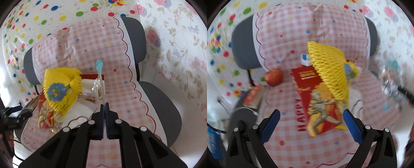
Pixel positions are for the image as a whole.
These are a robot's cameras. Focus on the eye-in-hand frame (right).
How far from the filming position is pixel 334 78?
17.4 cm

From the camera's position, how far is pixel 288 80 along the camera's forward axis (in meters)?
0.345

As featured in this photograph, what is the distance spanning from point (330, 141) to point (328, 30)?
1.239ft

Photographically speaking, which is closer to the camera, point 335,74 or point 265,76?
point 335,74

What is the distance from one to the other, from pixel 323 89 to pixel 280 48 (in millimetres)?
226

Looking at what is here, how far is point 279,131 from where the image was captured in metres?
0.185

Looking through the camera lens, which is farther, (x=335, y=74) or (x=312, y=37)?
(x=312, y=37)

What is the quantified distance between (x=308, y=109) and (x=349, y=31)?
1.241 ft

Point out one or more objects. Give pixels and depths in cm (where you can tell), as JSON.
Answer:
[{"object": "yellow foam net", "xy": [330, 72]}, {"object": "book", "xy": [252, 96], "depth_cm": 24.7}, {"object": "grey chair", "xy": [244, 120]}, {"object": "red Ultraman box", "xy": [318, 102], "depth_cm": 18.5}, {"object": "pink checked chair cover", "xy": [287, 129], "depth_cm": 19.1}, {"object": "red apple", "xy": [273, 78], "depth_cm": 30.0}]

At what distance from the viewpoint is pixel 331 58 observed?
0.581ft

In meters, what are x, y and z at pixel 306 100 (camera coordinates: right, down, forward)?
(-0.011, 0.029, 0.182)

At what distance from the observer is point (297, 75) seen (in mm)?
216

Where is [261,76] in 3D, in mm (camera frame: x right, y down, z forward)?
(-355, -79, 482)

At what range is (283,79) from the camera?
35.8 centimetres

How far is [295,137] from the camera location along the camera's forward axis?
0.573 ft

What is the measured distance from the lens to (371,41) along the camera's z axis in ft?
1.012

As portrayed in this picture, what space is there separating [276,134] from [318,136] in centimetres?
11.7

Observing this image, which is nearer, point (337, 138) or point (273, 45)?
point (337, 138)
